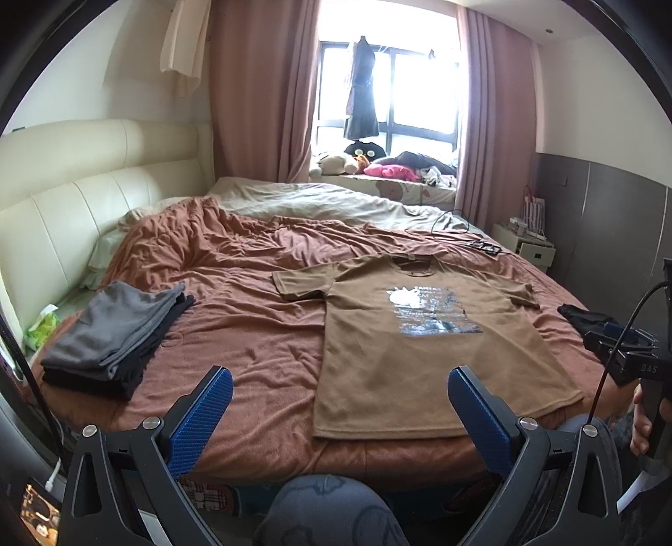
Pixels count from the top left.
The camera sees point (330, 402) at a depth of 34 centimetres.
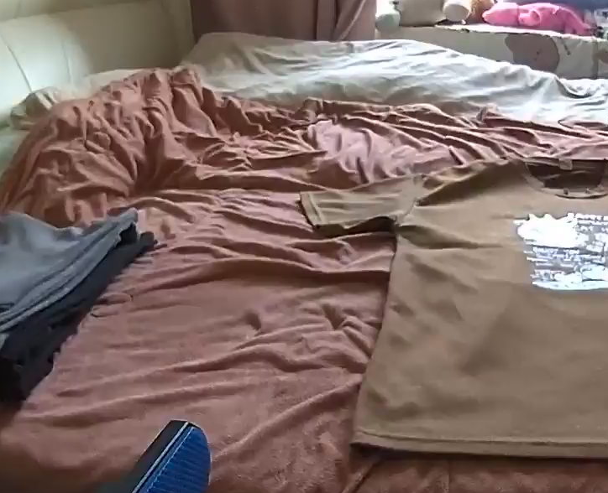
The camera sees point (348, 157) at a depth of 94 centimetres.
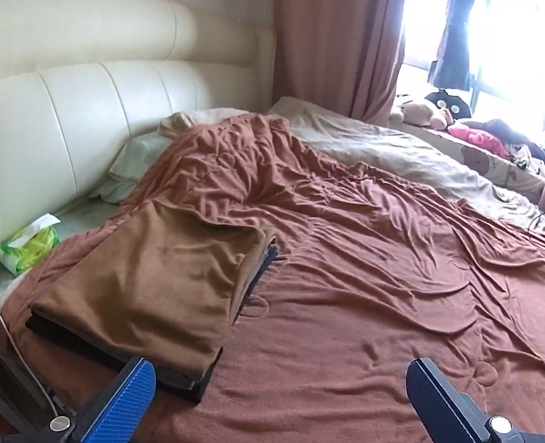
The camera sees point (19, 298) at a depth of 37 centimetres.
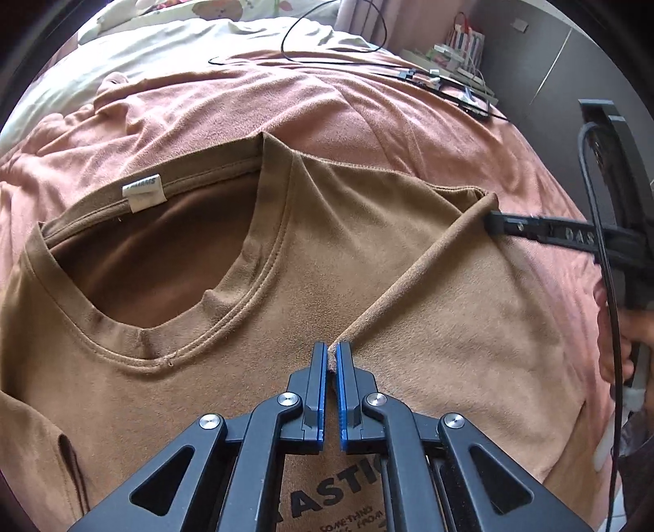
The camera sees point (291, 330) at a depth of 12 centimetres.
